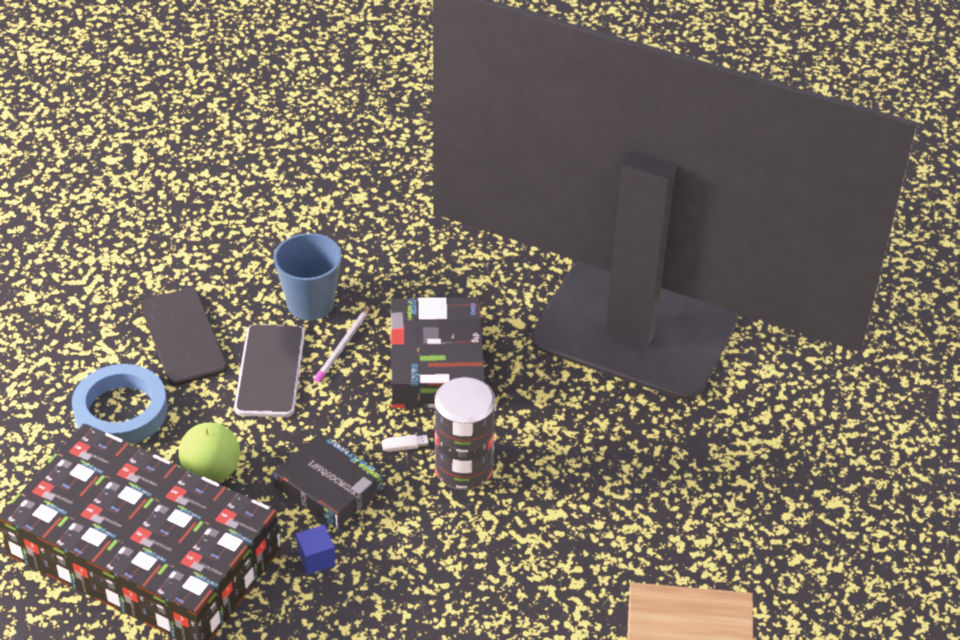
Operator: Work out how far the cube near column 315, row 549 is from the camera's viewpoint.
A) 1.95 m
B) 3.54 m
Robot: A
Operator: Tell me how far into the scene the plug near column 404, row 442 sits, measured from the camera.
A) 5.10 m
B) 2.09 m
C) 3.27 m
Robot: B
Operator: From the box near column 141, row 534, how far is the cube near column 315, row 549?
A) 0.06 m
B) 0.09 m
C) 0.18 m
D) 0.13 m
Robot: C
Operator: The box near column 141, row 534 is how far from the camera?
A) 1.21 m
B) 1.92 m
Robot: B
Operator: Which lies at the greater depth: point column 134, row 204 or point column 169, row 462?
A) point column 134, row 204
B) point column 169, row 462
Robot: A
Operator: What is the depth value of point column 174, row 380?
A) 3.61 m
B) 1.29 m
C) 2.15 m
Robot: C
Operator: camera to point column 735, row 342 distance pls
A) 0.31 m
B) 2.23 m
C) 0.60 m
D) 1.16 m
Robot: B
